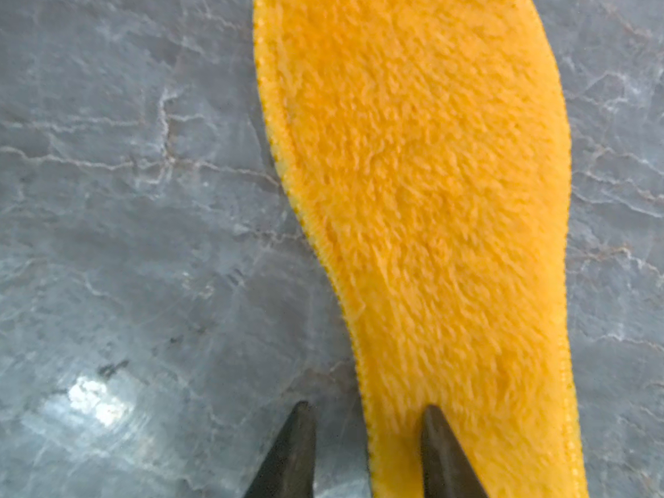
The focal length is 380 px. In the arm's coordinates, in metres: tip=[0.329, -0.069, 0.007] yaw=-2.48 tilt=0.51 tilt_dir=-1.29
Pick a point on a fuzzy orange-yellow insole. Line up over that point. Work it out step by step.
Fuzzy orange-yellow insole: at (411, 87)
Going straight down, the gripper lands at: (366, 425)
Error right in the image ≈ 0.011 m
Error up in the image ≈ 0.079 m
Image right, in the arm's axes = (cos(yaw), sin(yaw)) = (cos(-2.48), sin(-2.48)) = (-0.789, -0.614)
Image up, in the arm's axes = (-sin(yaw), cos(yaw)) = (0.614, -0.789)
Move = error right × image right + error up × image up = 0.011 × (-0.789, -0.614) + 0.079 × (0.614, -0.789) = (0.040, -0.069) m
New position = tip + move = (0.329, -0.069) + (0.040, -0.069) = (0.369, -0.138) m
Distance to move = √(0.040² + (-0.069)²) = 0.080 m
Lined up before the move (within 0.02 m)? 0.080 ≥ 0.02, so no
